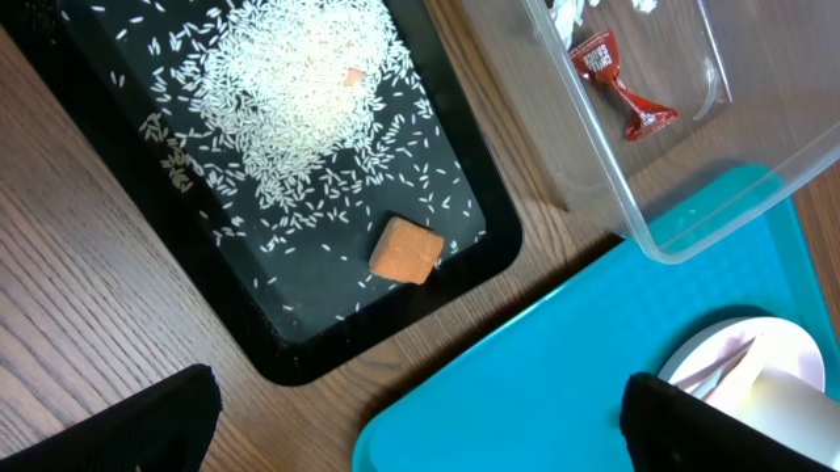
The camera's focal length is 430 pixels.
In the gripper's forward direction, the gap from the tips to the black tray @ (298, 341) measures 162 mm.
The remaining forward travel before the fingers are even with the red wrapper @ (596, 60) is 233 mm.
To bring the jaws onto the red wrapper vertically in the wrist view, the gripper should travel 54 mm up.
The left/right gap between the gripper fingers and the black tray measures 85 mm left.
The red wrapper lies to the gripper's right.
